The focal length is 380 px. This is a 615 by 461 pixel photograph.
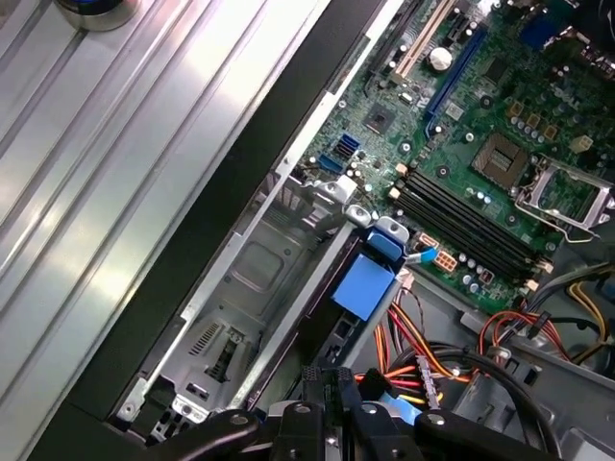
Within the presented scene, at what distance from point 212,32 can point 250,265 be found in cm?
21.6

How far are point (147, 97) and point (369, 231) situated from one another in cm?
26.1

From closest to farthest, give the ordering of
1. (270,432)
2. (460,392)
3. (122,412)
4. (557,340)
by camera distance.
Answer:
(270,432)
(122,412)
(557,340)
(460,392)

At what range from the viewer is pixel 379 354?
0.275 metres

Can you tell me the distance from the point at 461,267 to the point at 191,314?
9.89 inches

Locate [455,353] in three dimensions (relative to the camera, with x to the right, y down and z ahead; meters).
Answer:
(0.115, 0.092, 0.294)

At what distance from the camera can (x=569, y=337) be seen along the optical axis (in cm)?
35.2

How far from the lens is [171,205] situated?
33.8cm

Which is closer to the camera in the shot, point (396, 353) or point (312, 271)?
point (312, 271)

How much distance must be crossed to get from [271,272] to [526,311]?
22.4cm

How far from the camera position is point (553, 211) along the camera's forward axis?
32.8 centimetres

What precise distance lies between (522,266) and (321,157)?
0.202 metres

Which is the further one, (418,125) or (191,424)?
(418,125)

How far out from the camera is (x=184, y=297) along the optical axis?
0.163 metres

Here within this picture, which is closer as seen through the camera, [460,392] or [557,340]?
[557,340]

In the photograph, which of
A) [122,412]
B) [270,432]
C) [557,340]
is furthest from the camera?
[557,340]

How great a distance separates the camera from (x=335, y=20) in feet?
0.559

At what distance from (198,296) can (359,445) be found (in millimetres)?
98

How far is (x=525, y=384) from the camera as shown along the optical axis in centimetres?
28.3

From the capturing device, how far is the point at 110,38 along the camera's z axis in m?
0.336

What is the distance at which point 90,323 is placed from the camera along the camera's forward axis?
330 mm

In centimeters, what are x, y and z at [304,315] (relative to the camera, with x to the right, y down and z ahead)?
(-0.2, 3.9, 18.6)

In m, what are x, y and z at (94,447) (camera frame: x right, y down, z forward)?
(-0.090, 0.089, 0.158)
